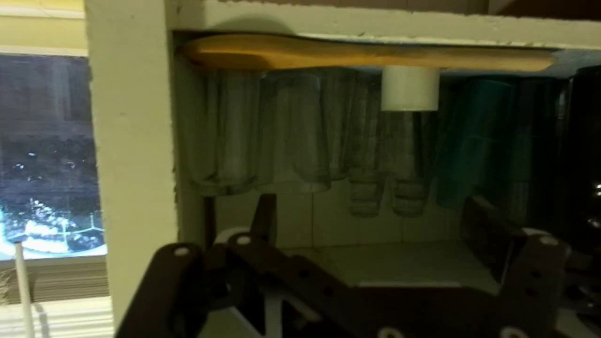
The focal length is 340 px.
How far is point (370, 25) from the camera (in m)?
0.255
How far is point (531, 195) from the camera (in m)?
0.483
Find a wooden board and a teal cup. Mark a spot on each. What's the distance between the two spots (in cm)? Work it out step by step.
Wooden board: pixel (300, 54), depth: about 25.3 cm
Teal cup: pixel (483, 136), depth: about 46.5 cm
Offset across the image: about 24.8 cm
Depth offset = 46.5 - 25.3 = 21.2 cm
Total distance = sqrt(offset across the image^2 + depth offset^2) = sqrt(24.8^2 + 21.2^2) = 32.6 cm
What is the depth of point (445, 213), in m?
0.636
